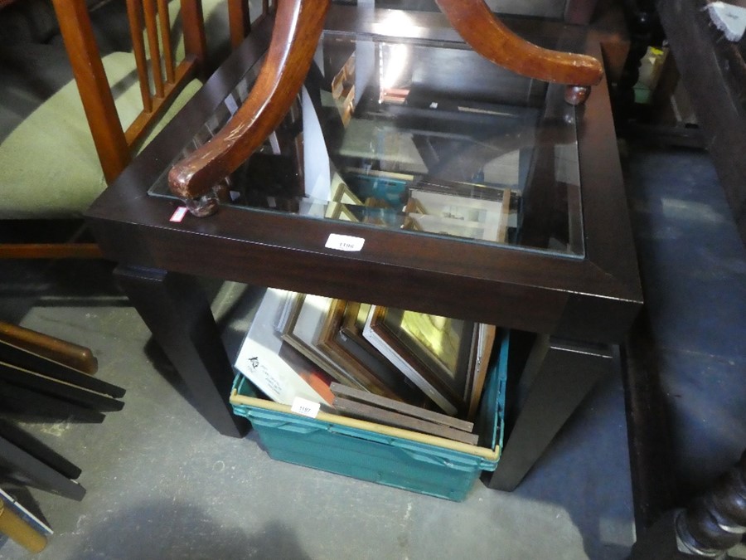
Operator: what is distance between the glass top table at [397, 208] and the mahogany table frame at [385, 263]
(in inches) Just the number.
Robot: 5.0
Operator: From where this photo was taken, how far away is the table glass insert at [415, 146], in inches? Just the number.
Robot: 39.7
Operator: The stack of picture frames at [370, 361] or the glass top table at [397, 208], farther from camera?
Robot: stack of picture frames
Operator: Estimate how far from the lens the mahogany table frame at [385, 263] is. (in inches) Just the number.
Robot: 30.6
Operator: If I'm looking through this camera, how far away is the spot at [10, 359], in inches? Just the number.
Robot: 44.5
